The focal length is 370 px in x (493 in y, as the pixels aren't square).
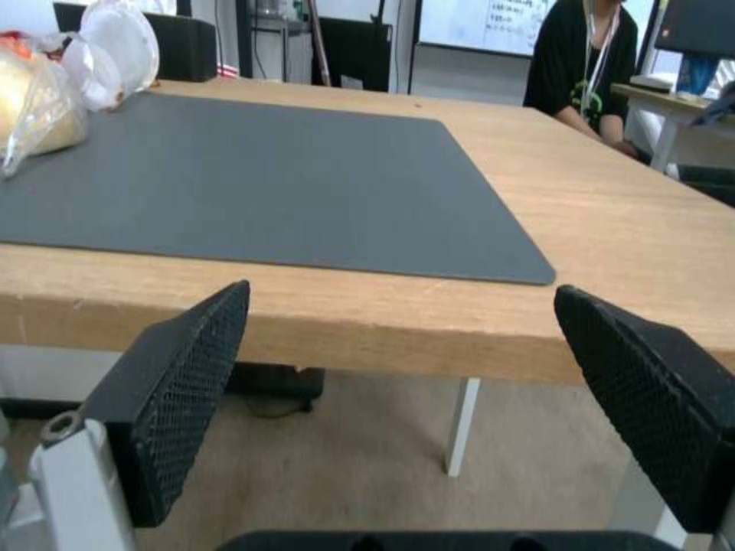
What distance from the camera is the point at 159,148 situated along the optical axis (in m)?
0.341

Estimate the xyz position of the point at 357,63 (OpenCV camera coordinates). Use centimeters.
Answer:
(-8.9, -112.3, 257.3)

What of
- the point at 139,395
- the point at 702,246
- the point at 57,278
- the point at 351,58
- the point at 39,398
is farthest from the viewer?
the point at 351,58

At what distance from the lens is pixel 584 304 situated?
105 millimetres

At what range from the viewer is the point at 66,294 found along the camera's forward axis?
164mm

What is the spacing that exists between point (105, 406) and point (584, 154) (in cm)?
51.9

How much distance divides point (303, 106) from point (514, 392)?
107.3 cm

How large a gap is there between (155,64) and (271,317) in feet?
1.658

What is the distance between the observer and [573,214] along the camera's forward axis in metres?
0.287

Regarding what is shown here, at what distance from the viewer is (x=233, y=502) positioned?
927mm

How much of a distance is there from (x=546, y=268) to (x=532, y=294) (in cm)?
2.8

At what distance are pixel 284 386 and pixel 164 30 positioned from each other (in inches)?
30.07

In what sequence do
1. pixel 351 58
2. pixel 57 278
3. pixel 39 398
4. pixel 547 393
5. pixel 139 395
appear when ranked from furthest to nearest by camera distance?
pixel 351 58 → pixel 547 393 → pixel 39 398 → pixel 57 278 → pixel 139 395

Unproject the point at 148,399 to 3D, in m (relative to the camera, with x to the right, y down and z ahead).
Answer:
(-0.041, 0.017, 0.068)

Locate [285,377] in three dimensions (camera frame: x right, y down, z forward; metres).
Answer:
(-0.262, 0.230, 1.150)

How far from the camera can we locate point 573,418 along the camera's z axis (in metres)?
1.232

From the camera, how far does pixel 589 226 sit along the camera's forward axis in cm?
26.9

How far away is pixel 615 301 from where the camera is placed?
0.191m

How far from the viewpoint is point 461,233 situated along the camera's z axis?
0.242m

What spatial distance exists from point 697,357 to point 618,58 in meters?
1.997

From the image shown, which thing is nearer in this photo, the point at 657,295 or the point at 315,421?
the point at 657,295

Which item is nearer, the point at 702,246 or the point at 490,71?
the point at 702,246

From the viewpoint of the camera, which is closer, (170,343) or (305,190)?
(170,343)
